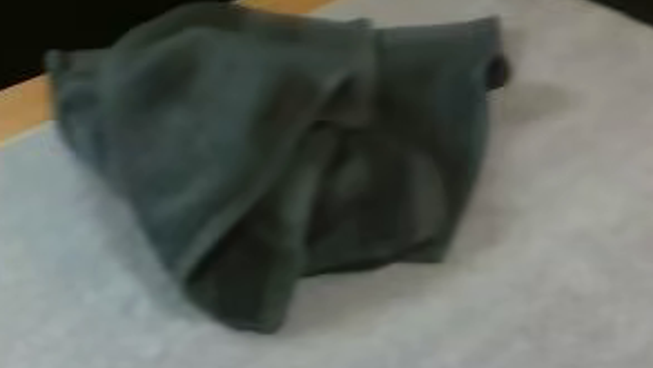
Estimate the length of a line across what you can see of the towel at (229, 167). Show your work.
True span ~ 21.2 cm
Edge pixels: (76, 159), (477, 180)
Apparent span = sqrt((477 - 76)**2 + (180 - 159)**2) = 402 px
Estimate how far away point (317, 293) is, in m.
0.64
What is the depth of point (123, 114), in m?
0.67
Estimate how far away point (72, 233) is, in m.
0.69
